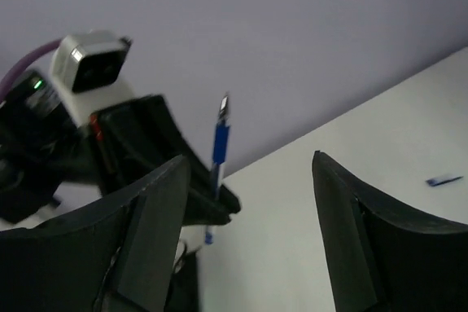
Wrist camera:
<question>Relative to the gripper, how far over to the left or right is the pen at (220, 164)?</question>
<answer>0.026 meters left</answer>
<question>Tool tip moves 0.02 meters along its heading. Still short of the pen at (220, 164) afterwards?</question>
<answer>Yes</answer>
